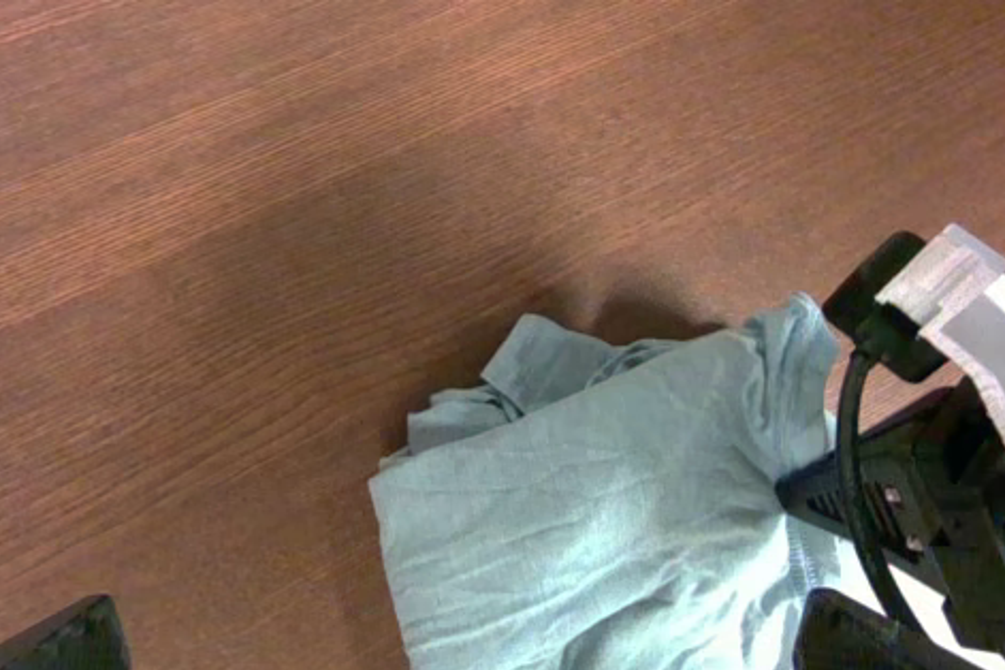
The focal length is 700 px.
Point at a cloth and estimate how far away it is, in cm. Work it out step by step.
Pixel: (604, 568)
Endpoints: (384, 565), (772, 491)
Size in the image = √((772 − 384)² + (565 − 491)²) = 395 px
True size ≈ 17.1 cm
Depth = focal length × true size ÷ size in the image = 700 × 17.1 ÷ 395 = 30.3 cm
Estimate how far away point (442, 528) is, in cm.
28.9
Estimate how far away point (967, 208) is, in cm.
40.4
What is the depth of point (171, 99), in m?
0.326
